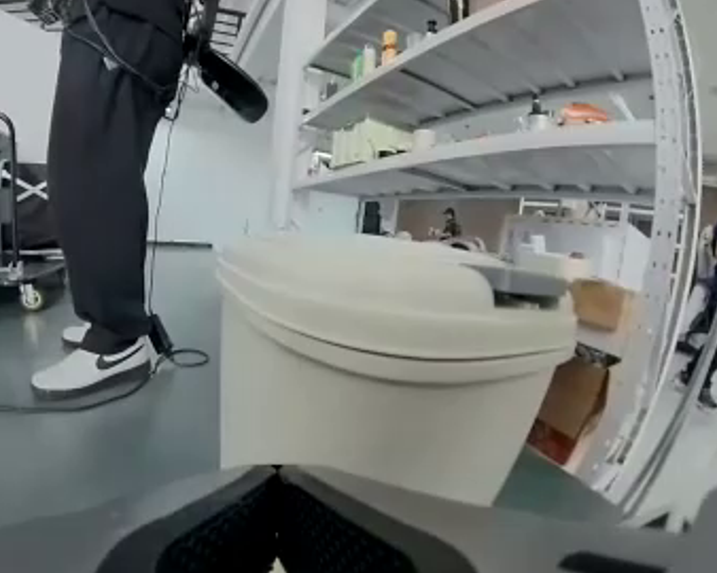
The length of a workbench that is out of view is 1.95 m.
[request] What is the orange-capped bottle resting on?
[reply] The bottle is resting on a shelf of the metal rack.
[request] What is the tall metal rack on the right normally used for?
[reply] It is normally used for storing and organising items.
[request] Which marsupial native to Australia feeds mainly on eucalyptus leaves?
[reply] The koala.
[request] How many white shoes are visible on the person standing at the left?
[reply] Two white shoes are visible on that person.
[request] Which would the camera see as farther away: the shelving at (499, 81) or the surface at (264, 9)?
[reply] Probably the surface at (264, 9).
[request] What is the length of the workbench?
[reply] The length of the workbench is 1.95 m.
